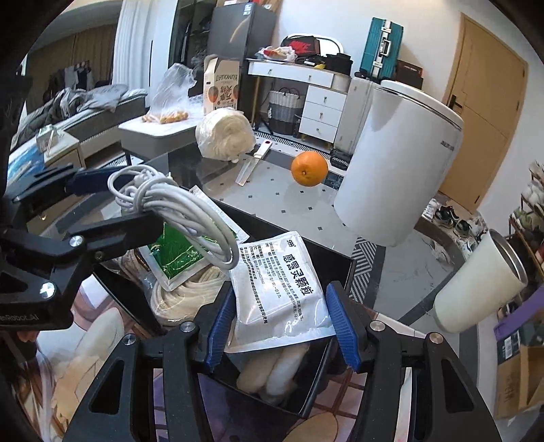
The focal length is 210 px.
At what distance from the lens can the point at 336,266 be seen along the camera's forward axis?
15.8 cm

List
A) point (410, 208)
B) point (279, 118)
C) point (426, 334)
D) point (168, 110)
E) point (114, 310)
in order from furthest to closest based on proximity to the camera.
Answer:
point (279, 118)
point (168, 110)
point (410, 208)
point (426, 334)
point (114, 310)

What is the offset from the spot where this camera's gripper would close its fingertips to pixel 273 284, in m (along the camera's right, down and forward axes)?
(-0.006, -0.009, -0.012)

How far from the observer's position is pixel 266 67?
1455 mm

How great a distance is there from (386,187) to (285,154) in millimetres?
279

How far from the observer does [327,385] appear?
0.469 ft

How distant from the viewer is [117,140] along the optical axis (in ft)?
3.902

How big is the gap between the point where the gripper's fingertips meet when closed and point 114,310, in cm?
17.2

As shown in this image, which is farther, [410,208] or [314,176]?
[314,176]

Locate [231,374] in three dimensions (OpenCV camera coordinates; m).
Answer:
(-0.027, 0.074, 0.091)

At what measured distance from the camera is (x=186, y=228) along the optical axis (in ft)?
0.283

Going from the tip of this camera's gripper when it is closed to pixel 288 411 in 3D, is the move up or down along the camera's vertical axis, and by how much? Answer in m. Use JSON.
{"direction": "down", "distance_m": 0.048}

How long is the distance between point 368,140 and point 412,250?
0.630 feet

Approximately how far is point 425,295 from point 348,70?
6.068ft

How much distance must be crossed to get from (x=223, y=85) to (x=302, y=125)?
1.015 meters

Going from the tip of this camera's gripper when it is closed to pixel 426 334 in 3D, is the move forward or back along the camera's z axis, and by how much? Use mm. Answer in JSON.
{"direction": "forward", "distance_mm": 59}

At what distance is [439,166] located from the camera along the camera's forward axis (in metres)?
0.198

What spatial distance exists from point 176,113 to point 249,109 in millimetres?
1373

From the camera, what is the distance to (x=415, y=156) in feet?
0.653

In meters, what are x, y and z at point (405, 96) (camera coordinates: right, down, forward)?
(0.142, -0.160, 0.168)

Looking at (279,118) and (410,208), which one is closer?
(410,208)

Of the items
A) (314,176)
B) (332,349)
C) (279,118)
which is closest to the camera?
(332,349)

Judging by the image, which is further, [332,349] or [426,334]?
[426,334]

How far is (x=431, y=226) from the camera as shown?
37.4cm

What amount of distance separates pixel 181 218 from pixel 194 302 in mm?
59

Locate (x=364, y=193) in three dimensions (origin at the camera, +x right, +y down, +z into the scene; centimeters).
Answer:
(11.5, -5.9, 27.1)

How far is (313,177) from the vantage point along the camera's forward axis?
0.337 meters
